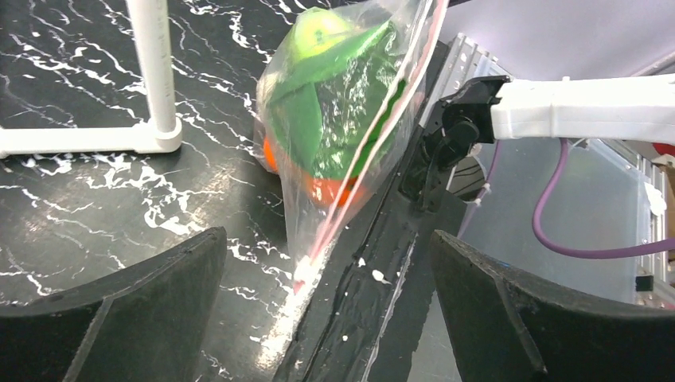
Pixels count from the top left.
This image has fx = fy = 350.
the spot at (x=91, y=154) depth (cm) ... 38.7
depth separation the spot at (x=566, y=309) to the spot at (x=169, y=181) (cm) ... 34.3
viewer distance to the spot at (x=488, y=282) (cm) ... 9.3
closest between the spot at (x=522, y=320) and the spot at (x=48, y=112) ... spot at (x=522, y=320)
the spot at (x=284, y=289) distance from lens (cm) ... 41.3
